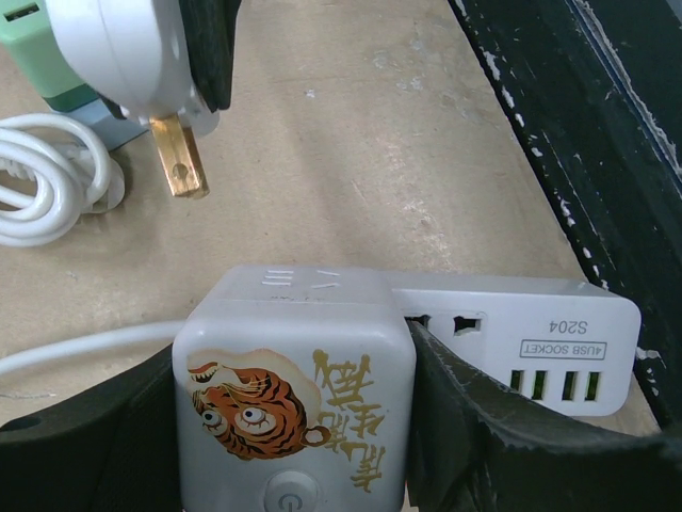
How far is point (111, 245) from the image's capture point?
8.76 inches

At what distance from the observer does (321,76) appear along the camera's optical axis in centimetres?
25.4

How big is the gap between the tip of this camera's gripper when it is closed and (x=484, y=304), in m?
0.066

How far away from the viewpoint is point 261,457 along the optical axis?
105 millimetres

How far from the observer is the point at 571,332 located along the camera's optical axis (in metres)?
0.171

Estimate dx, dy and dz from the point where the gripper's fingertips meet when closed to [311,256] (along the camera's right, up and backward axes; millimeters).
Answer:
(-4, 25, -76)

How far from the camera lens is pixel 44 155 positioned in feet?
0.614

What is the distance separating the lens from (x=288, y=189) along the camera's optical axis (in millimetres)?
234

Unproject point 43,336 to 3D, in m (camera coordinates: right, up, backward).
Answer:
(-0.139, -0.037, -0.209)

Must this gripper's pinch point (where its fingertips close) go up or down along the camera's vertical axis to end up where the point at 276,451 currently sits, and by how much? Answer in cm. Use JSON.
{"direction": "down", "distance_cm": 2.0}

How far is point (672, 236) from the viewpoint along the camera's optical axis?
0.227 m

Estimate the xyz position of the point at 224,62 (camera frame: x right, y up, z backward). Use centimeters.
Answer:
(-2.6, 4.4, -10.3)

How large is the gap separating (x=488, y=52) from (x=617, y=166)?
93 millimetres

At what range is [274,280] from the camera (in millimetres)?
130

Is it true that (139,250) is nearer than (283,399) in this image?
No

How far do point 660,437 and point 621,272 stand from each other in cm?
21.1

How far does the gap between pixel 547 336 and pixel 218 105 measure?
0.140 meters

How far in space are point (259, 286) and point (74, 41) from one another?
0.231 feet

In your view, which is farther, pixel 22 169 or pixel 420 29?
pixel 420 29

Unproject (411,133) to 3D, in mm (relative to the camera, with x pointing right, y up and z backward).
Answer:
(37, 65, -245)

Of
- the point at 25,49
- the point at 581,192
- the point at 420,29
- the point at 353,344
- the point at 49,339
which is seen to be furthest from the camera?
the point at 420,29

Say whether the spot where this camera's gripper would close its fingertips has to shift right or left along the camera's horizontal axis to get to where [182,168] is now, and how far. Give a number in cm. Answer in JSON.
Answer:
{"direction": "left", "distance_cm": 2.4}

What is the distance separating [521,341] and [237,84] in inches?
7.65

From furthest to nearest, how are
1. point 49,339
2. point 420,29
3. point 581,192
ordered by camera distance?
point 420,29, point 581,192, point 49,339

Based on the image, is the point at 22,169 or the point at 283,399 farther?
the point at 22,169

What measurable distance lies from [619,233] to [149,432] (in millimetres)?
228

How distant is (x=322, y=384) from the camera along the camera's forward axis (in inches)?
4.03
